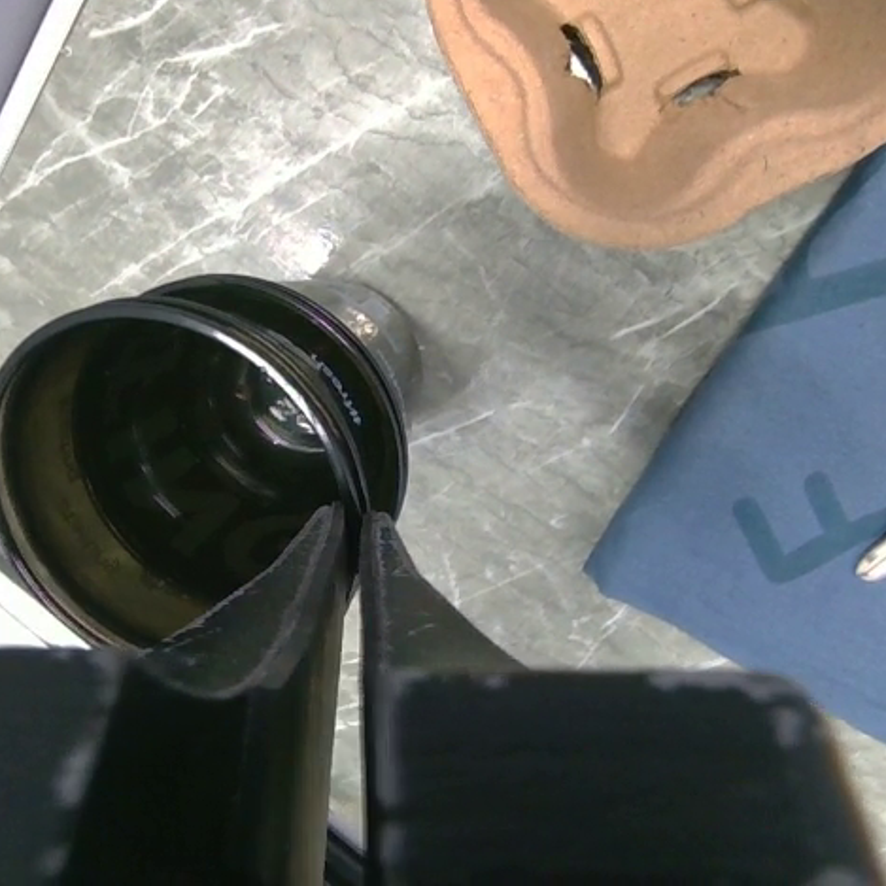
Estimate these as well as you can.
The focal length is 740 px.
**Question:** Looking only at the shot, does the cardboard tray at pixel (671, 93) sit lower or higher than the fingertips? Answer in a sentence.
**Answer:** The cardboard tray at pixel (671, 93) is higher in the shot.

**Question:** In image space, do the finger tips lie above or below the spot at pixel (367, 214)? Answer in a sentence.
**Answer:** In the image, the finger tips are below the spot at pixel (367, 214).

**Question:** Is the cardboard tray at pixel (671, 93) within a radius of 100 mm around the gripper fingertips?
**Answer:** No.

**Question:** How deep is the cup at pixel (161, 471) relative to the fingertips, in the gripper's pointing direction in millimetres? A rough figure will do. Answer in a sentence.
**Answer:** The fingertips would draw level with the cup at pixel (161, 471) after a forward move of 34 mm.

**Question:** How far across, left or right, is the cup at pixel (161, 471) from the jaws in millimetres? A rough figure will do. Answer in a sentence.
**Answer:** Compared with the fingertips, the cup at pixel (161, 471) sits off to the side by 53 mm left.

